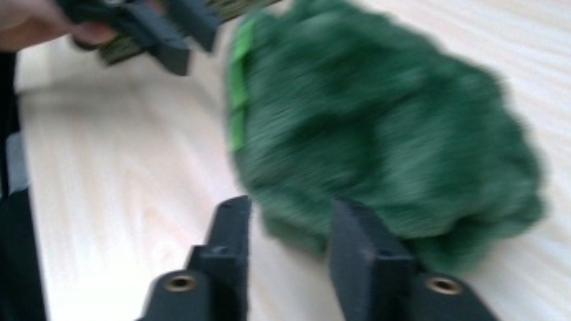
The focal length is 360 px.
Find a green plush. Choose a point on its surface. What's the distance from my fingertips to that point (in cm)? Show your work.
Where the fingertips would meet: pixel (282, 219), depth ~ 11.2 cm
Green plush: pixel (373, 121), depth ~ 14.3 cm
Forward = object depth - fingertip depth = 14.3 - 11.2 = 3.1 cm
Right of the fingertips ~ 3.9 cm
Down from the fingertips ~ -3.7 cm
Straight-line distance = sqrt(forward**2 + right**2 + down**2) = sqrt(3.1**2 + 3.9**2 + (-3.7)**2) = 6.2 cm
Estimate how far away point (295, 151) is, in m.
0.145
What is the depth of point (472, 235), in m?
0.147
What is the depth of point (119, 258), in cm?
20.4
